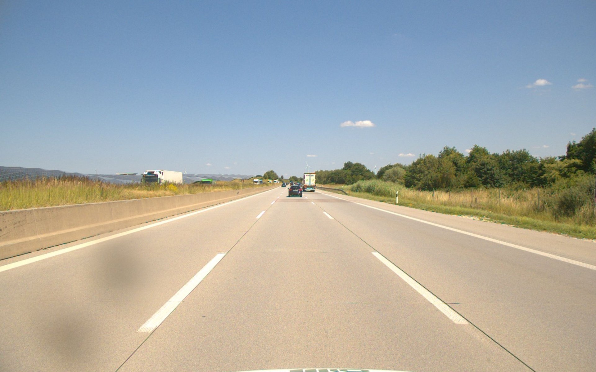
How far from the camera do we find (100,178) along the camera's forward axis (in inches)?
665

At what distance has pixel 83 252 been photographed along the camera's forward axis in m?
11.2

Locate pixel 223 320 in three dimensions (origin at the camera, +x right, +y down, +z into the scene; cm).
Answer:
(-91, 150, 576)

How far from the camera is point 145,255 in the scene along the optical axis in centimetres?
1073

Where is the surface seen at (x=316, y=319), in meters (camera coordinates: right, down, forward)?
(0.16, 1.51, 5.84)

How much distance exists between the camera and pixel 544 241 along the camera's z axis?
1433 cm

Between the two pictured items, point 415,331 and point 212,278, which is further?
point 212,278

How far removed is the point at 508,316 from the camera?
6.08 metres

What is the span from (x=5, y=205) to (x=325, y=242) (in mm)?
7691

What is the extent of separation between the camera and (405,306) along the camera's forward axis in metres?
6.36

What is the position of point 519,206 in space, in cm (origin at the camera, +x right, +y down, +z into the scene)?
(1263, 133, 2922)

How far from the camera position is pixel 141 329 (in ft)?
17.4

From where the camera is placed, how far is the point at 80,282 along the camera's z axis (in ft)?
25.7

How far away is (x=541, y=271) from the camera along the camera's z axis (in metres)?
9.21

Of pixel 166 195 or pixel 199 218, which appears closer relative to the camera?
pixel 199 218

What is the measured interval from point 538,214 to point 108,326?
82.8 feet

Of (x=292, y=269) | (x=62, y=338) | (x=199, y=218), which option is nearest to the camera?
(x=62, y=338)

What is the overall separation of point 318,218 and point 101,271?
594 inches

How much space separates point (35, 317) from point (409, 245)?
30.3ft

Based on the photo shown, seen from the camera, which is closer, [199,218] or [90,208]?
[90,208]

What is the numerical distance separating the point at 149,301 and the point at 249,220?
14857mm

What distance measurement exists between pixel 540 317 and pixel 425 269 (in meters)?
3.36

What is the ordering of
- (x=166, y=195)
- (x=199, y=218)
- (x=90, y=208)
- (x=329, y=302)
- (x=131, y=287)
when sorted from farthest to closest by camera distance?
(x=166, y=195)
(x=199, y=218)
(x=90, y=208)
(x=131, y=287)
(x=329, y=302)
